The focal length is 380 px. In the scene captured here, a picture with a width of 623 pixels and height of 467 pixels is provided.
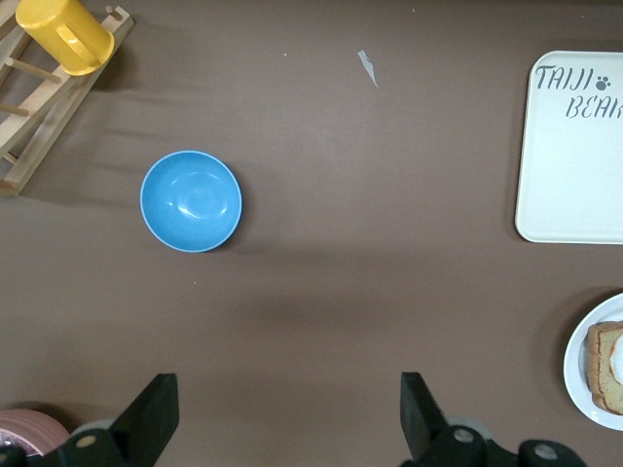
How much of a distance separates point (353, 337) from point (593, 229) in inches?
15.26

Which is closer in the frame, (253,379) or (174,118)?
(174,118)

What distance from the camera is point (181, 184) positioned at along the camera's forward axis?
52.6 centimetres

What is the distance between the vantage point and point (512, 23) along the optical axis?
512mm

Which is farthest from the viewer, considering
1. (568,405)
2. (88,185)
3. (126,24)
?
(568,405)

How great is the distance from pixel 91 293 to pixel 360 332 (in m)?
0.412

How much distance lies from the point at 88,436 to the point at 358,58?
529mm

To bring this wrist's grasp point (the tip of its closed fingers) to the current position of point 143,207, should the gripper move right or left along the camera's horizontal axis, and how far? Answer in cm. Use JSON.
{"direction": "left", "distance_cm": 21.6}

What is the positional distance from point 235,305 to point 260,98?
30.2 centimetres

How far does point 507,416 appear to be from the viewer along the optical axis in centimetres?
59.3

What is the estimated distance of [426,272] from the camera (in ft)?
1.841

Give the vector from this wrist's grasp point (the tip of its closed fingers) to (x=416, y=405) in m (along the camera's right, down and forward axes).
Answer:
(0.044, -0.007, -0.041)

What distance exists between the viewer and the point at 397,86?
1.720ft

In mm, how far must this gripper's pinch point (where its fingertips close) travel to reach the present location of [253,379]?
458

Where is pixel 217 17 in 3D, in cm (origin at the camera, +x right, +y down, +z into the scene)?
(-13.3, -30.3, 51.2)

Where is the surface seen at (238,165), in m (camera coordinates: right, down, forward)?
(-0.110, -0.103, 0.540)

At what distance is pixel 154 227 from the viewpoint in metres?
0.504

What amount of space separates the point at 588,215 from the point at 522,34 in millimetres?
275

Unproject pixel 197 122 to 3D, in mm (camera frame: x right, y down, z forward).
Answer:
(-166, -164, 532)

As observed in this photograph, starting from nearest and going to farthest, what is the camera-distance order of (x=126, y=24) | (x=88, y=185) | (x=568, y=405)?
(x=126, y=24) < (x=88, y=185) < (x=568, y=405)

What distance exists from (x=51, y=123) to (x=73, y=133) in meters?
0.028

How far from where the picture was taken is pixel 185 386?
58.7 cm

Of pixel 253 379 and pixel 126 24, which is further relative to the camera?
pixel 253 379

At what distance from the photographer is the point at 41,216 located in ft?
1.808

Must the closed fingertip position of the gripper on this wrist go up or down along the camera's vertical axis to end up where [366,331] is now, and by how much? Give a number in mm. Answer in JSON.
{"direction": "down", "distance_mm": 80}

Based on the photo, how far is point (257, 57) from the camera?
519 millimetres

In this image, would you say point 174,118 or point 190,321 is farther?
point 190,321
